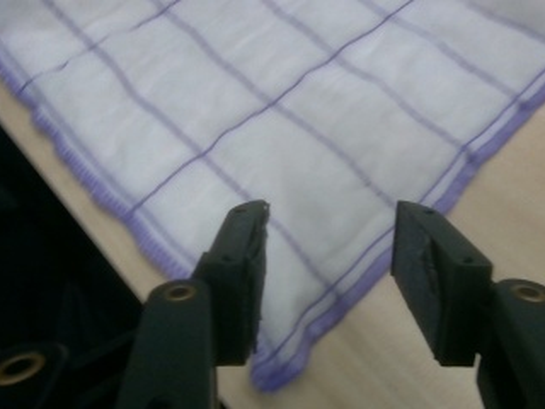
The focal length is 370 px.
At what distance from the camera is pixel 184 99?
0.183 meters

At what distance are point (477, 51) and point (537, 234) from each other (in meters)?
0.104

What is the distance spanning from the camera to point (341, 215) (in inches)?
6.05

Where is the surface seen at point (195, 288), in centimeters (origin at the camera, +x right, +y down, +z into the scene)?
(-1.4, 1.6, 7.0)

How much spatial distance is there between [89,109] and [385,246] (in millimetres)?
151

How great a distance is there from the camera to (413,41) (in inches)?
7.66

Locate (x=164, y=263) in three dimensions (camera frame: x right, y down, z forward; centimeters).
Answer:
(-4.2, 2.3, 14.8)

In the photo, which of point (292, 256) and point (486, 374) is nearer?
point (486, 374)

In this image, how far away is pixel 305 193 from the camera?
15.9 centimetres

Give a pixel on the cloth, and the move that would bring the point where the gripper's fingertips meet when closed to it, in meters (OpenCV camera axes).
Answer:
[293, 94], offset (-0.005, -0.060, 0.070)

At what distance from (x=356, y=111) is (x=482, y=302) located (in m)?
0.125

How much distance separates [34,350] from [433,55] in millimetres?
205

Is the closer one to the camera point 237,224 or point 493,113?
point 237,224

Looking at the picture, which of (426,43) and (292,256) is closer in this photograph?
(292,256)

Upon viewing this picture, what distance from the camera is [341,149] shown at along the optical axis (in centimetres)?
16.7

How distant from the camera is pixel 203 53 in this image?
19.5 centimetres

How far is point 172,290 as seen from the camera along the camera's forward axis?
71 mm

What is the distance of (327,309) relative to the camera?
138 millimetres
